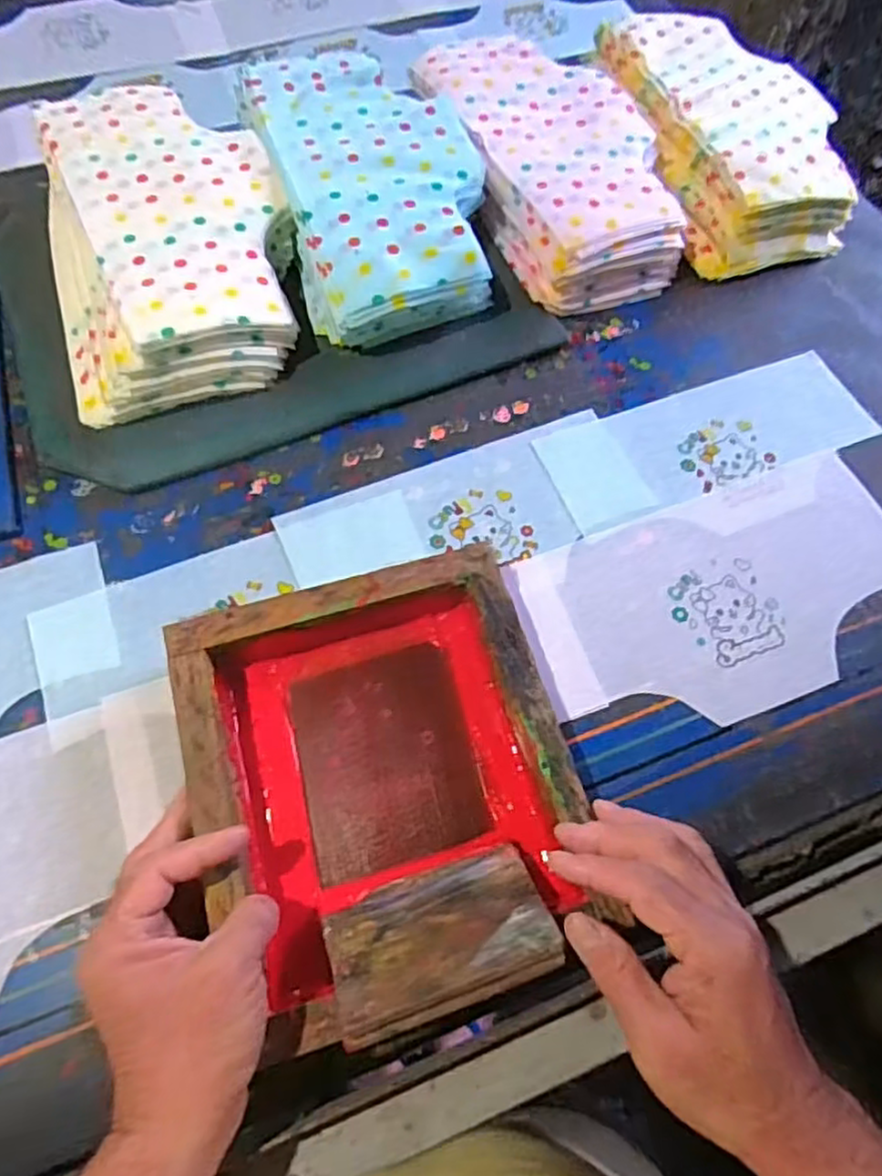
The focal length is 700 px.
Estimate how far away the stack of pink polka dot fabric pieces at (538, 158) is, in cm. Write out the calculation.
Edge pixels: (497, 38), (634, 302)
Actual span ≈ 29.4 cm
Apparent span = √((634 − 497)² + (302 − 38)²) = 297 px
Distance from the camera = focal length × actual span / apparent span = 700 × 29.4 / 297 = 69.3 cm
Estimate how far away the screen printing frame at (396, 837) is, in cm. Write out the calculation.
Edge pixels: (294, 591), (452, 1014)
Actual span ≈ 27.9 cm
Apparent span = √((452 − 294)² + (1014 − 591)²) = 452 px
Distance from the camera = focal length × actual span / apparent span = 700 × 27.9 / 452 = 43.2 cm
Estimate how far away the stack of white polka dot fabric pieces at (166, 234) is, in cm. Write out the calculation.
Edge pixels: (144, 83), (199, 401)
Actual span ≈ 28.4 cm
Apparent span = √((199 − 144)² + (401 − 83)²) = 323 px
Distance from the camera = focal length × actual span / apparent span = 700 × 28.4 / 323 = 61.5 cm
